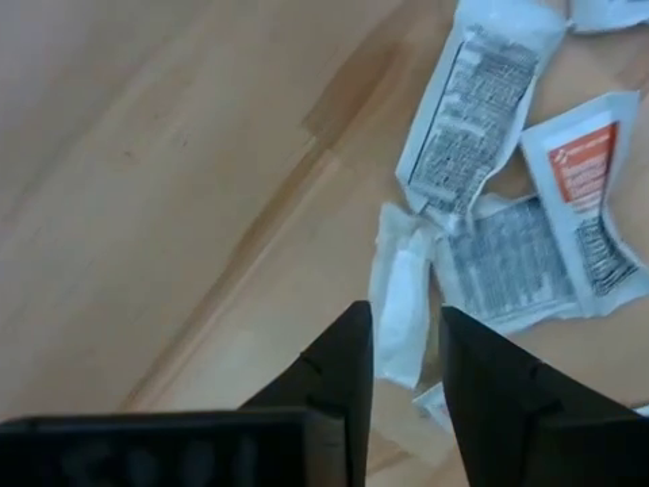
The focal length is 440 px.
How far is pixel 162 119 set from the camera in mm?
124

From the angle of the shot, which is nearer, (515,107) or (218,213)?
(515,107)

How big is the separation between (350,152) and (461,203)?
34 millimetres

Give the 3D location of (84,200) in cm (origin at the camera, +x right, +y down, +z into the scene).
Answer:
(-6.9, -1.2, 13.4)

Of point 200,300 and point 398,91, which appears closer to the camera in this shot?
point 398,91

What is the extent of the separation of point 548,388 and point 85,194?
12.9 cm

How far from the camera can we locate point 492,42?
107 mm

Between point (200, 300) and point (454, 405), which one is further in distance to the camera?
point (200, 300)

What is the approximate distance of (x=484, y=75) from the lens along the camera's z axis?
110mm

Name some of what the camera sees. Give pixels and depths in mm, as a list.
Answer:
- orange-labelled packet [587, 190]: 117 mm
- small white folded packet [404, 292]: 131 mm
- grey printed packet [513, 261]: 124 mm

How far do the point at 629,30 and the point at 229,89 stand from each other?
10.6 centimetres

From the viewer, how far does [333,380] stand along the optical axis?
0.222 ft

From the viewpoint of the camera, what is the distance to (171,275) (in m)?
0.139

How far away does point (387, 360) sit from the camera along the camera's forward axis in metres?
0.139

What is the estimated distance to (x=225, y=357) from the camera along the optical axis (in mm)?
147

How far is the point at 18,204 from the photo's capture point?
13.5 cm

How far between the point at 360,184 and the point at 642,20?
84mm

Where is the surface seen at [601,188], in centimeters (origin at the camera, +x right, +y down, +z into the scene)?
(7.8, -1.6, 11.6)
